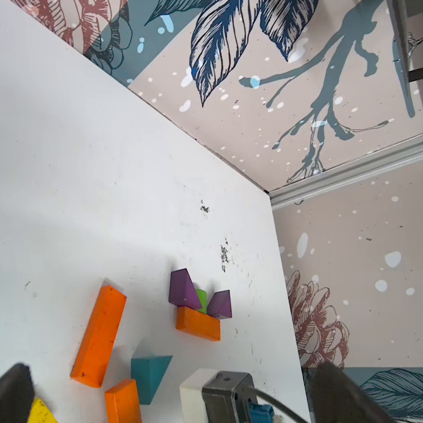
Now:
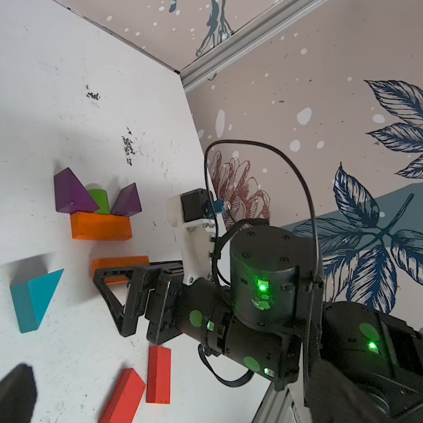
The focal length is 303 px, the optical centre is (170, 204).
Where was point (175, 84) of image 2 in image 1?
[265, 203]
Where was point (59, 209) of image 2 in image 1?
[170, 300]
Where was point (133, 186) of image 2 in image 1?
[227, 292]
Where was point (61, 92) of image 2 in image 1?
[184, 204]
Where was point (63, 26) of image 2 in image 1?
[192, 154]
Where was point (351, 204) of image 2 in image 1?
out of view
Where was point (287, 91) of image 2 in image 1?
[375, 231]
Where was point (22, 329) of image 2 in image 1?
[140, 400]
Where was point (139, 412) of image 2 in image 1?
out of view
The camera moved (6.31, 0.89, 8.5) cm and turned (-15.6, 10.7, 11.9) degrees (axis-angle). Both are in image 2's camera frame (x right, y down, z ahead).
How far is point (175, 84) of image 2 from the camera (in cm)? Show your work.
In image 1: (265, 203)
Lens distortion: small, but non-square pixels can throw off triangulation
Depth by eye: about 73.4 cm
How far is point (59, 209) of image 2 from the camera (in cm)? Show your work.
In image 1: (170, 300)
Lens distortion: small, but non-square pixels can throw off triangulation
Depth by eye: about 34.6 cm
